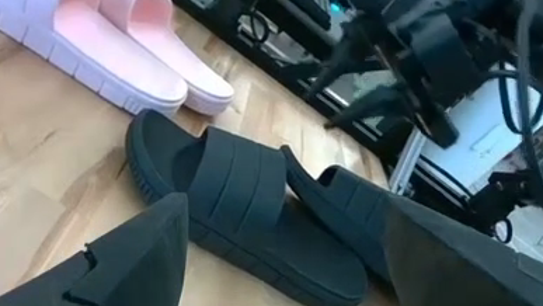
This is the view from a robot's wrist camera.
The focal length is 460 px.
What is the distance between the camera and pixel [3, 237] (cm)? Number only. 24.6
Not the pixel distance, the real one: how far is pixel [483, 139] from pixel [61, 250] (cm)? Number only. 376.2
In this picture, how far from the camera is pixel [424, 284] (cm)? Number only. 8.8
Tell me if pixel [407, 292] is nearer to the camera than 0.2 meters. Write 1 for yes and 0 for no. 1
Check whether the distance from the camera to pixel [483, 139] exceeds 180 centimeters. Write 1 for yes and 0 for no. 1
